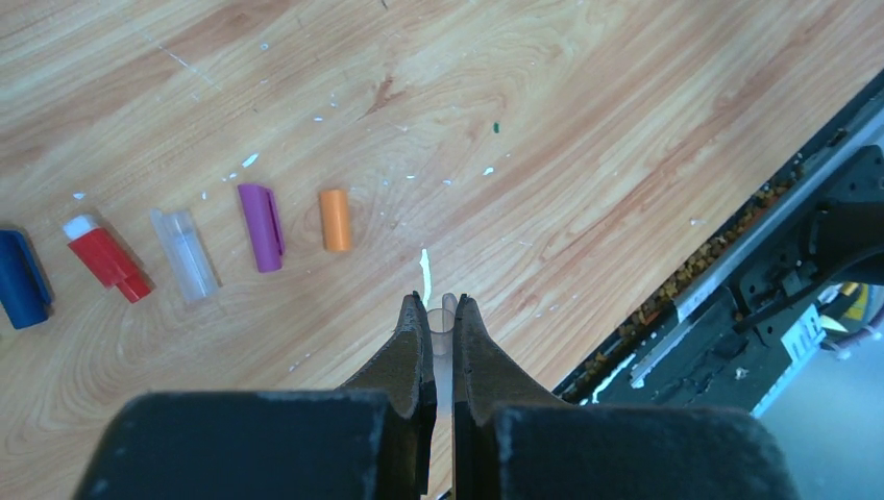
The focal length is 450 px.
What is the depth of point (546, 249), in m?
0.277
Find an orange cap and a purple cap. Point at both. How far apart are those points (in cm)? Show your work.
Orange cap: pixel (333, 198), depth ≈ 21.9 cm
Purple cap: pixel (255, 197), depth ≈ 20.6 cm
Gap in the image plane ≈ 3.2 cm
Depth gap = 21.9 − 20.6 = 1.3 cm
Straight-line distance = √(gap in the image plane² + depth gap²) = √(3.2² + 1.3²) = 3.5 cm
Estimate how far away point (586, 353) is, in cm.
29.3
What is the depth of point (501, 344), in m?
0.270
